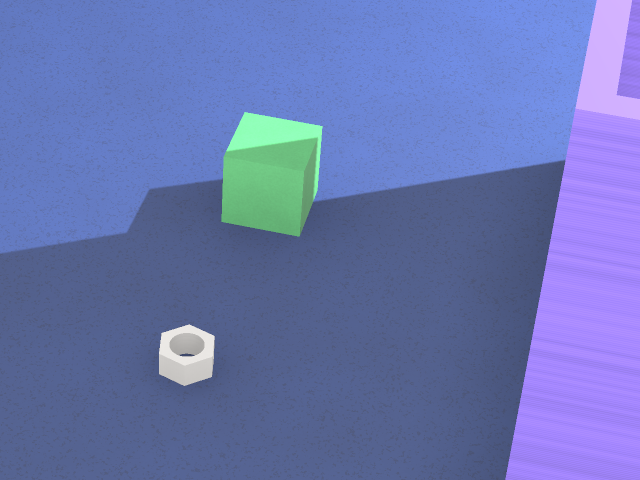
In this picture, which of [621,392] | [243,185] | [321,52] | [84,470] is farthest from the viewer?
[321,52]

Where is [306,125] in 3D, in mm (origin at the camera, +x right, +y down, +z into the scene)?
(-5, -46, 680)

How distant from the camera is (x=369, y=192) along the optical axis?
0.702 meters

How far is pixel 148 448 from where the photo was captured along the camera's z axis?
57.9cm

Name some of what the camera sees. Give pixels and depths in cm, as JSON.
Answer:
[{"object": "nut", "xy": [186, 344], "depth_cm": 61.4}]

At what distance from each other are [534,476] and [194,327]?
0.693 ft

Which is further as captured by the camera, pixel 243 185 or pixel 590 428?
pixel 243 185

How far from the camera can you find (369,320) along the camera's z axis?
63.8cm

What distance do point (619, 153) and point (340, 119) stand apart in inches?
15.06

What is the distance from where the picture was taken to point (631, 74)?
27.09 inches

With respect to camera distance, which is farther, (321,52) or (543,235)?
(321,52)

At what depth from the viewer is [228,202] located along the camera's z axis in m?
0.673

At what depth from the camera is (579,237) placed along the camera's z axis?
382 millimetres

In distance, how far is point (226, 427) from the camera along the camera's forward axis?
589mm

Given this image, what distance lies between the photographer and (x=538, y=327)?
400 millimetres

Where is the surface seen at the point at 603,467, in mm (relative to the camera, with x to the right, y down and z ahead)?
(71, 57, 423)

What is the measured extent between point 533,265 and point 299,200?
0.097 m

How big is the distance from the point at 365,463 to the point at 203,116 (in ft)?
0.710
